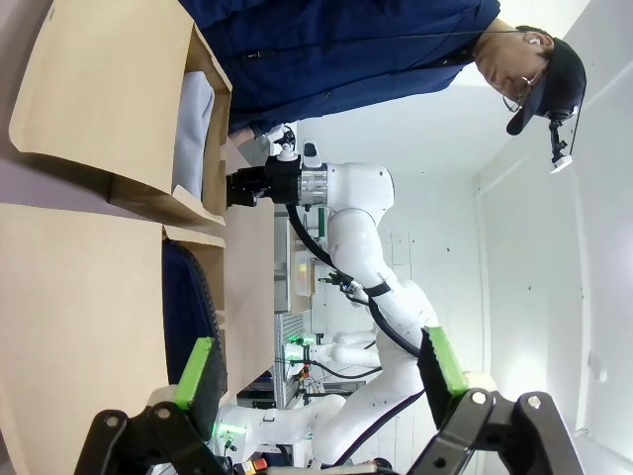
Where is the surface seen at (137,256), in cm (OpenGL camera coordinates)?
(-16.6, -1.3, -30.6)

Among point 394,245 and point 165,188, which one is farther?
point 394,245

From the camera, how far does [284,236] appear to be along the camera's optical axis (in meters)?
2.044

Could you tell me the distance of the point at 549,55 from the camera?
51.2 centimetres

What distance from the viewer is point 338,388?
8.197ft

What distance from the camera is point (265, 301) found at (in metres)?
1.090

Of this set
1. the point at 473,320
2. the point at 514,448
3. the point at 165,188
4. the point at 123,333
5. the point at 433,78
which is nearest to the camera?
the point at 514,448

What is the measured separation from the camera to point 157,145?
0.331m

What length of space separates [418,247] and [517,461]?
379.5 centimetres

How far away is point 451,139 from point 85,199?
3.412 m

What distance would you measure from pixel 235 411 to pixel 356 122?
2.696 m

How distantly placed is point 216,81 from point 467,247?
3654 millimetres

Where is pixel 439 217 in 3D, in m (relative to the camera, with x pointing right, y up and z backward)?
(1.355, 0.281, -3.782)

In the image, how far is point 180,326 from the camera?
0.417 meters

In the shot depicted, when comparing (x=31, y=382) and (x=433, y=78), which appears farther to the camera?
(x=433, y=78)

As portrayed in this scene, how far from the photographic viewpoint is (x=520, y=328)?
8.876 feet

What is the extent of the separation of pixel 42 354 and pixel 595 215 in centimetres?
251.1

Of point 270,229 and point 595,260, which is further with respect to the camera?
point 595,260

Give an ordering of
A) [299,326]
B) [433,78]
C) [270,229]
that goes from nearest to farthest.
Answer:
[433,78] < [270,229] < [299,326]

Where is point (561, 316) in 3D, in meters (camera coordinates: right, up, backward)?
(1.751, -0.524, -2.110)

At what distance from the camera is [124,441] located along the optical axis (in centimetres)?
8.1

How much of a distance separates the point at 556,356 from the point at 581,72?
233.6cm

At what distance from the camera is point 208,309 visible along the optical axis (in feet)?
1.351
